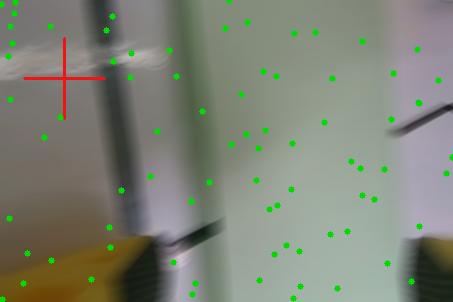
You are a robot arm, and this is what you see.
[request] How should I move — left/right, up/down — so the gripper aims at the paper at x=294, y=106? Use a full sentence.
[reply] The sideways and vertical offset from the gripper's axis to the paper at x=294, y=106 is 0.003 m to the right and 0.009 m up.
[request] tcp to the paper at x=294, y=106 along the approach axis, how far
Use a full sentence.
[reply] The paper at x=294, y=106 lies ahead of the gripper tips, along the gripper axis, by 0.052 m.
